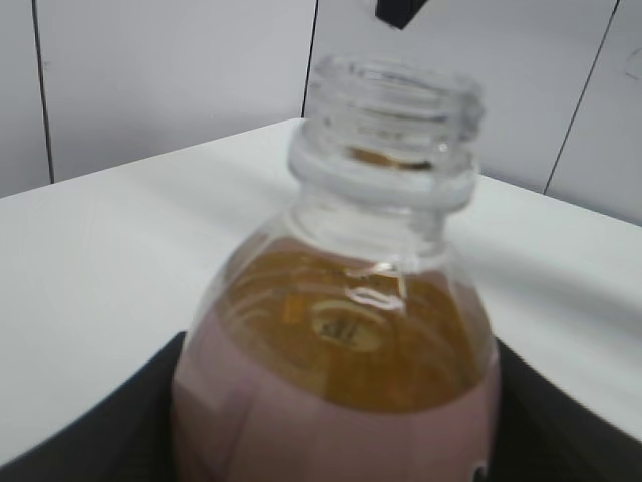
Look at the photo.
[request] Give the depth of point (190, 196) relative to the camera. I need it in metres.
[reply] 0.502 metres.
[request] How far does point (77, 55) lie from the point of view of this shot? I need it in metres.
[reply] 0.535 metres.
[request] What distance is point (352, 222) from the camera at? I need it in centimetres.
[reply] 50.3 centimetres.
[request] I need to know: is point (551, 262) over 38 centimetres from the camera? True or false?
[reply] True.
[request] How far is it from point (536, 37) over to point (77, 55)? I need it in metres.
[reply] 0.540 metres.
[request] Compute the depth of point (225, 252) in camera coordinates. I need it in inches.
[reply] 16.6 inches.
